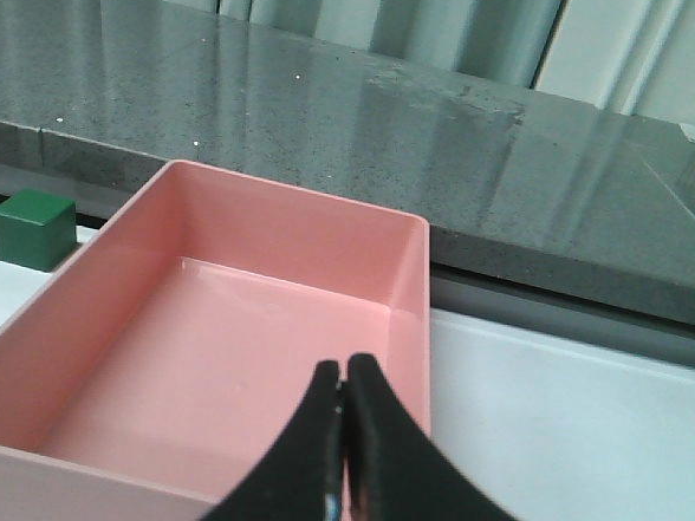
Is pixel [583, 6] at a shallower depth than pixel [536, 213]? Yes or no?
no
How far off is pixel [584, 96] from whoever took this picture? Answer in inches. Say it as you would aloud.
forty-four inches
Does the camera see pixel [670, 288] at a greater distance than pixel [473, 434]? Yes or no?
yes
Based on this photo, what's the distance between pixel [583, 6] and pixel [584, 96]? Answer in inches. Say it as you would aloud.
six inches
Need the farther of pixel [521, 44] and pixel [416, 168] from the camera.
pixel [521, 44]
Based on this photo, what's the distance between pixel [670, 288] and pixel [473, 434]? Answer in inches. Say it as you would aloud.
ten inches
